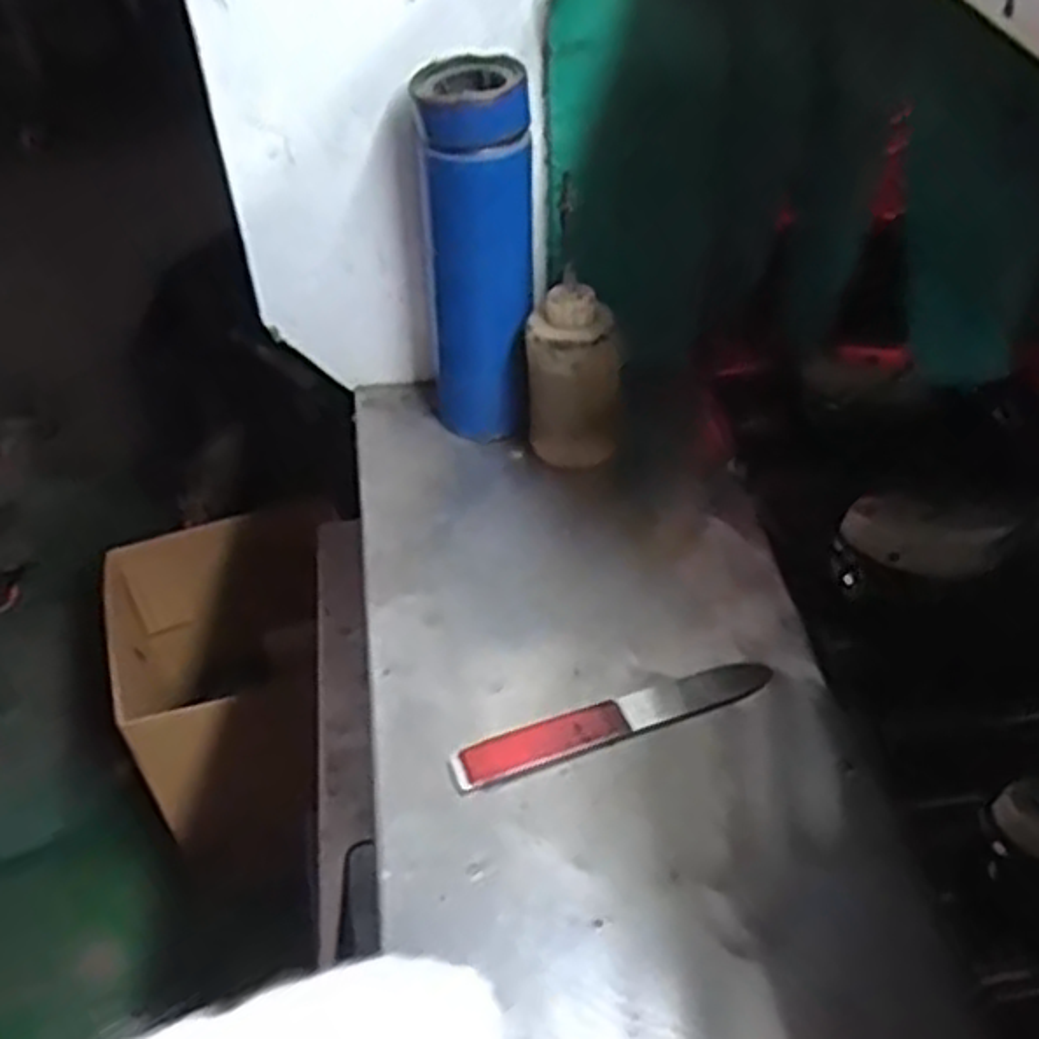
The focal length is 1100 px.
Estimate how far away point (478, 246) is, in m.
0.631
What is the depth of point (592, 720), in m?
0.540
